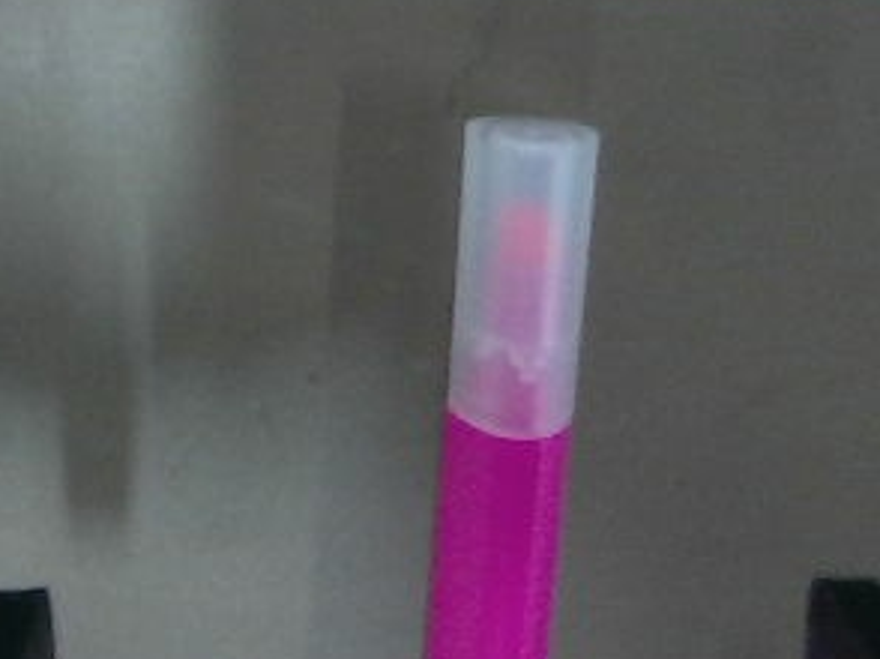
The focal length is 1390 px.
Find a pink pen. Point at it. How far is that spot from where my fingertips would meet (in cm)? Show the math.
Where the fingertips would meet: pixel (424, 629), depth ≈ 16.0 cm
Pink pen: pixel (525, 169), depth ≈ 16.4 cm
Ahead = object depth − fingertip depth = 16.4 − 16.0 = 0.4 cm
Right of the fingertips ≈ 1.2 cm
Down from the fingertips ≈ -5.3 cm
Distance = √(ahead² + right² + down²) = √(0.4² + 1.2² + (-5.3)²) = 5.4 cm
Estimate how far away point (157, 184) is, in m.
0.171
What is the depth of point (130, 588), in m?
0.182
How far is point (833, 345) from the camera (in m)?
0.177
